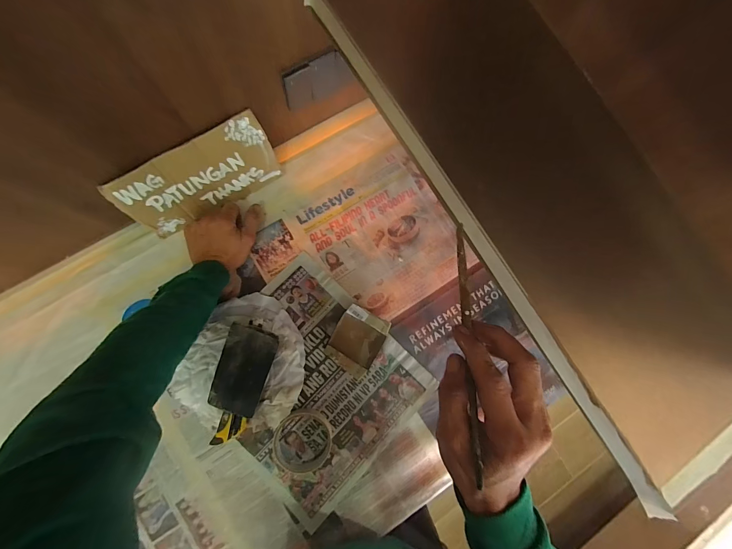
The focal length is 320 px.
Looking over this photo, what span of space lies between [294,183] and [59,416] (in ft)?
1.36

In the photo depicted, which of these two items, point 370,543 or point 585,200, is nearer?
point 585,200

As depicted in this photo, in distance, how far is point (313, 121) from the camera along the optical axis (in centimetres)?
56.4

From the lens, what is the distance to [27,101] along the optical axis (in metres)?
0.32

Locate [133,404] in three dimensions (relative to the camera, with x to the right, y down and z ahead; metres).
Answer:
(-0.207, 0.116, 0.281)

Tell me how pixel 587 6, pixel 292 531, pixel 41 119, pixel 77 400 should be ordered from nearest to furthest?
1. pixel 77 400
2. pixel 587 6
3. pixel 41 119
4. pixel 292 531

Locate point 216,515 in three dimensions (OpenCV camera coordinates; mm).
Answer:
(-225, 362, 474)

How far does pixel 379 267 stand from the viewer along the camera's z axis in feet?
1.77

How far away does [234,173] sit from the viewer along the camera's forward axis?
49.2 centimetres

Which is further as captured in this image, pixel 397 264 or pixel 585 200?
pixel 397 264

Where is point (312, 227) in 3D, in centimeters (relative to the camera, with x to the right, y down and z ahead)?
(-9.1, -7.9, 53.5)

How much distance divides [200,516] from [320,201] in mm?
520

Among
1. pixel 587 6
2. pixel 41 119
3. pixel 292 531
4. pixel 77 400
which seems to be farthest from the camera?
pixel 292 531

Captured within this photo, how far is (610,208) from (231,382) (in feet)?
1.78

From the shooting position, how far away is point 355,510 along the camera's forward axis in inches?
19.19

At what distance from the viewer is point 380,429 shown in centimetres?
50.5

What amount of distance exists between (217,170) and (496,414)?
47.8 cm

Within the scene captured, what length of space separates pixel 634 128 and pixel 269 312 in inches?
20.17

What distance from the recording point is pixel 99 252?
49.9 centimetres

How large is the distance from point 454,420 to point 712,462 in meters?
0.27

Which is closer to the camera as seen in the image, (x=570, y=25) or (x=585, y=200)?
(x=570, y=25)

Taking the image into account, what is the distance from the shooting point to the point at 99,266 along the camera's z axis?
19.65 inches

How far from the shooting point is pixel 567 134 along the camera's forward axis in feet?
1.34
